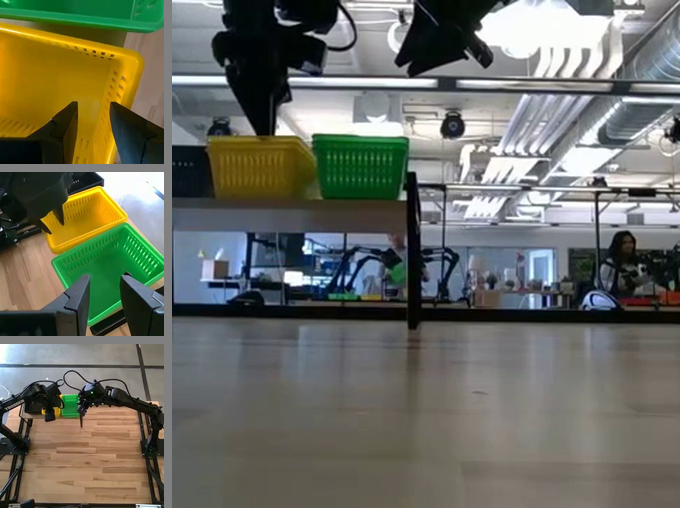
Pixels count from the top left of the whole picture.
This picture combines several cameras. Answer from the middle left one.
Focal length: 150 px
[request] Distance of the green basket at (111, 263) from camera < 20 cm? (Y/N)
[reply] N.
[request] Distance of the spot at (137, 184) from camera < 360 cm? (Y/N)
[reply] Y.
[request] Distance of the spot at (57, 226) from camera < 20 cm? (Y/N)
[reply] N.
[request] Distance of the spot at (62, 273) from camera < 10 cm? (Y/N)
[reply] N.
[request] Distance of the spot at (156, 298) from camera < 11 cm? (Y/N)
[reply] Y.
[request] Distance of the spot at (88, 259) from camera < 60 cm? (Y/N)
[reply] Y.
